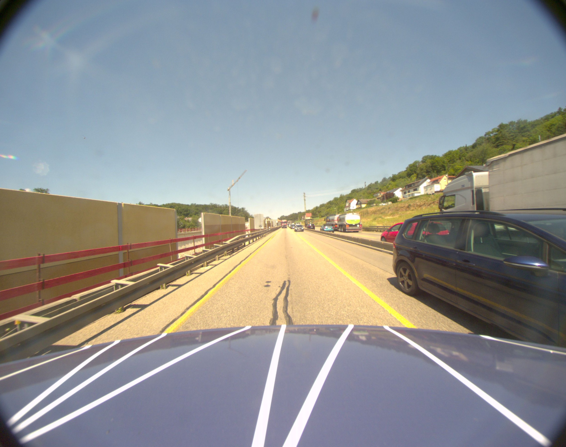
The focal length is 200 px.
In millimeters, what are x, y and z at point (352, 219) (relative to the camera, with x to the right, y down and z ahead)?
(9861, -845, 28851)

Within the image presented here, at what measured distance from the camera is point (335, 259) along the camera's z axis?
29.6 ft

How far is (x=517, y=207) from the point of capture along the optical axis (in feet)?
24.7

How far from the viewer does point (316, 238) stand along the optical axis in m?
21.5

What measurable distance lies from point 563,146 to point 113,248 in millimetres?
17359

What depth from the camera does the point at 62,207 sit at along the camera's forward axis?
7.24m

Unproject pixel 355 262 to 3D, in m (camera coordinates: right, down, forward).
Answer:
(2.89, 1.50, 8.08)

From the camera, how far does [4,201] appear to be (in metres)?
5.76

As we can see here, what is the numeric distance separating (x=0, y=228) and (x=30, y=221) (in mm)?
688

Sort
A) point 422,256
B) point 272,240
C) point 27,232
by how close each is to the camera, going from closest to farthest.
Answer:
1. point 422,256
2. point 27,232
3. point 272,240

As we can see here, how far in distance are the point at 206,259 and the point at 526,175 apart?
11903mm

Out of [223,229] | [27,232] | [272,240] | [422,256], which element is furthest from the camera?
[223,229]

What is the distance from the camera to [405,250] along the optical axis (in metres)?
4.03

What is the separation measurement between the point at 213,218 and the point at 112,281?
13392mm

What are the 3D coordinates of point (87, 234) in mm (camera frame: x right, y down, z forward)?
(-8020, 364, 8124)

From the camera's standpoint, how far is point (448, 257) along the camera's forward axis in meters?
2.97

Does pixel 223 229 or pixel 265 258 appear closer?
pixel 265 258

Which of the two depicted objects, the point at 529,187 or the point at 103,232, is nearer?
the point at 529,187

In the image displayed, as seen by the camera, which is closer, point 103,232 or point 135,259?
point 103,232

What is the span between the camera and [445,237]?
10.2 feet

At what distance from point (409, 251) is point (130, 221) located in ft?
40.5

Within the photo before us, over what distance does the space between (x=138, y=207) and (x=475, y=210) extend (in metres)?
17.0

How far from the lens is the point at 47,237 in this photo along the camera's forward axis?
677cm
